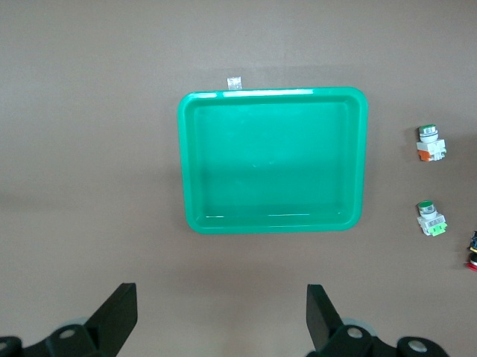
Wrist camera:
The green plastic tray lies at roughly 21.5 inches from the camera.
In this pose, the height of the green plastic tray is 1.4 inches.
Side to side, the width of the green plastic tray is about 12.8 inches.
